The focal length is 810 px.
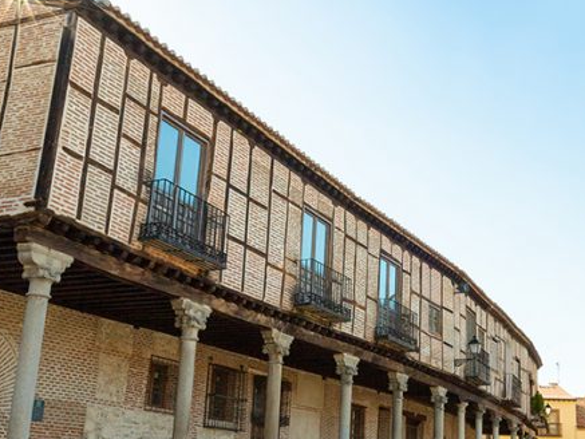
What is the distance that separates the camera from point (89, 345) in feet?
47.2

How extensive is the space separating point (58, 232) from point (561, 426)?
164 feet

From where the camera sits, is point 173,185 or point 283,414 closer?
point 173,185

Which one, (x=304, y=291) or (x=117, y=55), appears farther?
(x=304, y=291)

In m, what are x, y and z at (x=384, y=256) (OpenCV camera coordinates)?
(2.30, 0.92, 19.93)

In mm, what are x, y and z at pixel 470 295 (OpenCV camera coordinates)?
(5724, 2441, 25420)

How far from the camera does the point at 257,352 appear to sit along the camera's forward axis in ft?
58.2

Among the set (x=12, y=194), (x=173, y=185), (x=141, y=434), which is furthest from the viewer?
(x=141, y=434)

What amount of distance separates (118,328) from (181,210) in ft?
10.9

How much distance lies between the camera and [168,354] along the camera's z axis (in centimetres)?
1606

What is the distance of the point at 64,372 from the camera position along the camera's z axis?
1383cm

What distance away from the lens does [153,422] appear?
15.5 m

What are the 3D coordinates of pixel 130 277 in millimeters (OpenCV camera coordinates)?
(-2255, 830, 11843)

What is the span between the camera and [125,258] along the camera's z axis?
11730mm

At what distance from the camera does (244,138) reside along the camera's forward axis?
1499cm

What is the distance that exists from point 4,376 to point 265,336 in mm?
4274

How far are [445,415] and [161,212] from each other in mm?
18614

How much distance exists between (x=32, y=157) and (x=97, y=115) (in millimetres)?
1283

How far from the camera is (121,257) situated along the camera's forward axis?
11657mm

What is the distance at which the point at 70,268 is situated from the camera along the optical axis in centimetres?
1168

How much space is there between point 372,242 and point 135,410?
7005 millimetres

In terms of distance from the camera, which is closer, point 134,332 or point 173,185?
point 173,185

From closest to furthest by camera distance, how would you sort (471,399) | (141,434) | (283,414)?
(141,434) → (283,414) → (471,399)
